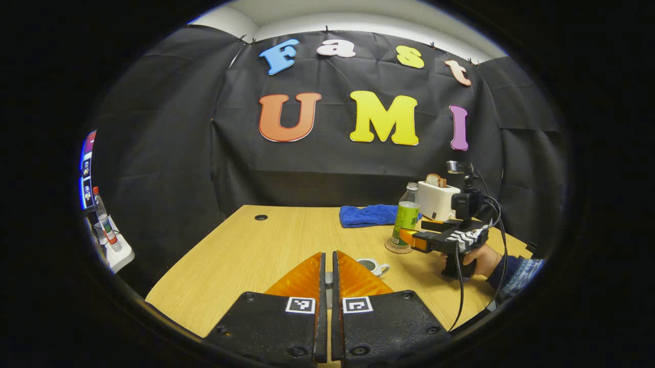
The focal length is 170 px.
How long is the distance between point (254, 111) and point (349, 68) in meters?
0.564

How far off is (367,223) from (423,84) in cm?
90.5

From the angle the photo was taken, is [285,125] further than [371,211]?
Yes

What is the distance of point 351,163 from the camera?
71.8 centimetres

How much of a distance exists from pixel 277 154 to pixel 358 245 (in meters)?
0.563

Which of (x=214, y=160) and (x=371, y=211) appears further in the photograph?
(x=214, y=160)

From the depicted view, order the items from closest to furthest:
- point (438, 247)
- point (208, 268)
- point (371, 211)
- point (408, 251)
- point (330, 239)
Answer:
point (438, 247), point (208, 268), point (408, 251), point (330, 239), point (371, 211)

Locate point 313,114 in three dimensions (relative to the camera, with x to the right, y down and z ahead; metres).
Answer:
(-0.062, -0.389, 0.700)

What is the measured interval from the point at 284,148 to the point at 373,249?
0.597 m

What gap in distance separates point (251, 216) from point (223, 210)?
292 mm

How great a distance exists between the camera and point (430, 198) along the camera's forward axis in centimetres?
59.0

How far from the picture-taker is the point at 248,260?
32.2 cm

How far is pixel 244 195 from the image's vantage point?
2.493 ft

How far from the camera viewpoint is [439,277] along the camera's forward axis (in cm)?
25.3

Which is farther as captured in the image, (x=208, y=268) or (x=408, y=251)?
(x=408, y=251)

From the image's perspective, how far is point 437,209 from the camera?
1.797 ft

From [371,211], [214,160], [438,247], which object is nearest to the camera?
[438,247]

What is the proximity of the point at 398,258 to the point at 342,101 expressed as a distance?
75.8 centimetres

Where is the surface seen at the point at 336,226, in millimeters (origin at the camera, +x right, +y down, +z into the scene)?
(34, 156, 558)

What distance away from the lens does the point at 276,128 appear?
2.322ft

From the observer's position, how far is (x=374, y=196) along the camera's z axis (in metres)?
0.739

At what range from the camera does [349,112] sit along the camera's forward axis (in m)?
0.689

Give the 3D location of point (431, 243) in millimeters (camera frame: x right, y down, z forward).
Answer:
(186, 112, 233)
